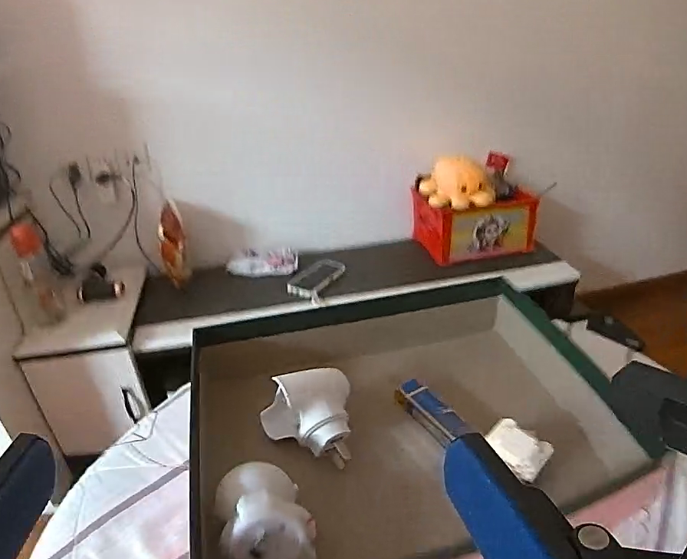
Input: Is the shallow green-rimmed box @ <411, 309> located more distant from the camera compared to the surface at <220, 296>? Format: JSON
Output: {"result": false}
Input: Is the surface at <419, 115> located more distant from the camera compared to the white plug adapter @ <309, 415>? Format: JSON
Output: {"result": true}
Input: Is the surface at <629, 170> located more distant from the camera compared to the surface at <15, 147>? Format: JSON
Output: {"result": true}
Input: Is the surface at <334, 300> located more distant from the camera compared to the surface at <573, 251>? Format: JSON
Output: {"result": false}
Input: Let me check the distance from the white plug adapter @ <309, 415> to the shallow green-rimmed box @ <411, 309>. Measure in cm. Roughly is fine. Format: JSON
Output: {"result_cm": 15}
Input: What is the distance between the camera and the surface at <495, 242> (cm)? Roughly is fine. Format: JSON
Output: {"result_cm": 125}
